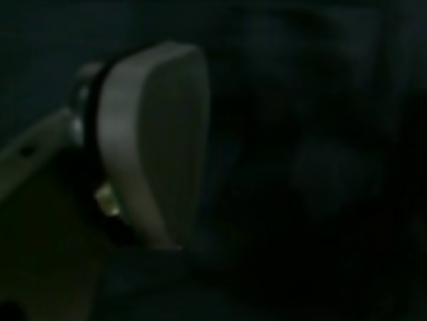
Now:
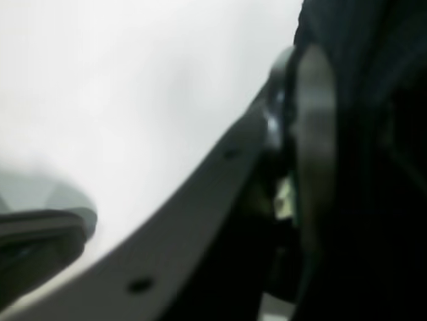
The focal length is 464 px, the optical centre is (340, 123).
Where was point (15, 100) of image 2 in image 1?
out of view
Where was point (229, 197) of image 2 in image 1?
on the gripper
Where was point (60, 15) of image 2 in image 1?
out of view
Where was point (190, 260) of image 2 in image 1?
on the gripper
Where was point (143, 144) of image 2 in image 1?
out of view
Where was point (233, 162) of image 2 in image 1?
on the gripper
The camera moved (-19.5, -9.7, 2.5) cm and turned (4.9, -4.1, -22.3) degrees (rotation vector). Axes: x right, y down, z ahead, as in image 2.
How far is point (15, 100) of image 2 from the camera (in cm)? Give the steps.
Same point in image 1: out of view, so can't triangulate
Estimated depth ≈ 23.9 cm
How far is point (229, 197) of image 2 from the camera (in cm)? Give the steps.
Same point in image 1: it moves with the camera, so can't triangulate
Estimated depth ≈ 7.3 cm
